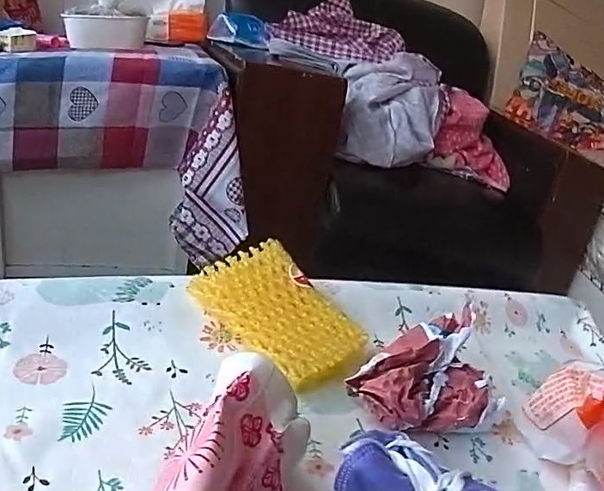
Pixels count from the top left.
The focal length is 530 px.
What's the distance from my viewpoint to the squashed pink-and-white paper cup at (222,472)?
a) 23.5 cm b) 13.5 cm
b
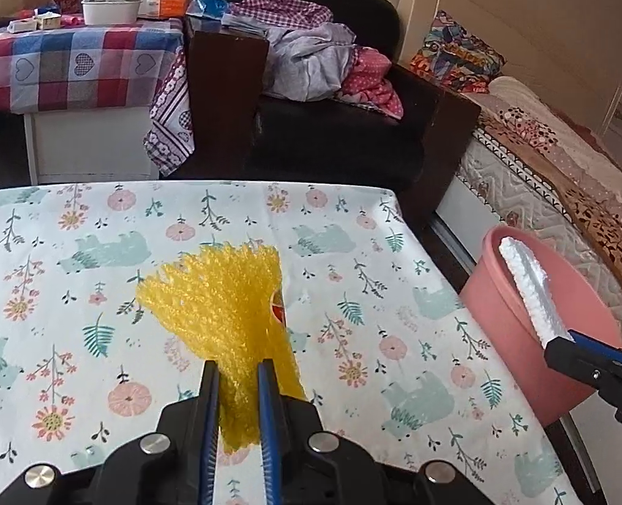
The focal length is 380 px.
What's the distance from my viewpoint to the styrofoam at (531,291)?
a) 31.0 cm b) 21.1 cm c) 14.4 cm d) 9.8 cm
b
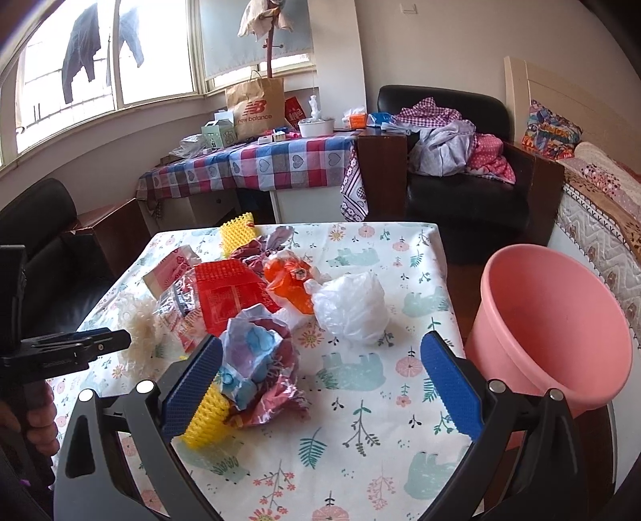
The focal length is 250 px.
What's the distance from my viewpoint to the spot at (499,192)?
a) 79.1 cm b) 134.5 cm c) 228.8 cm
a
